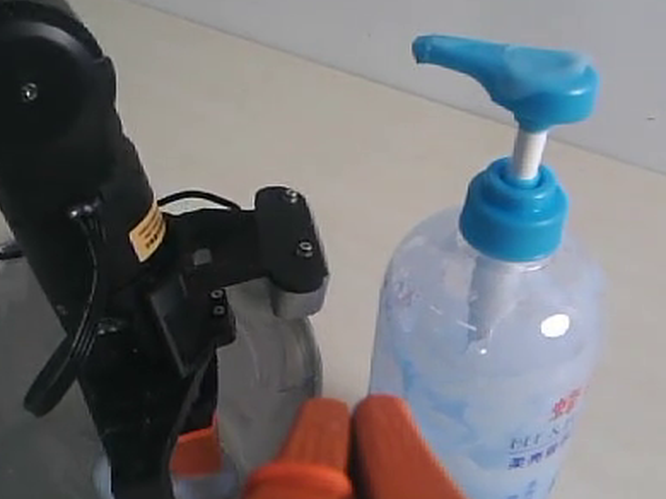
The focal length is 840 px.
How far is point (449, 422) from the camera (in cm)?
31.6
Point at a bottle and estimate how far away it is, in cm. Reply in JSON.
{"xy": [489, 322], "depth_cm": 29.7}
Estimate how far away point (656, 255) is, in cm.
60.5
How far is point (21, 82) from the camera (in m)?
0.285
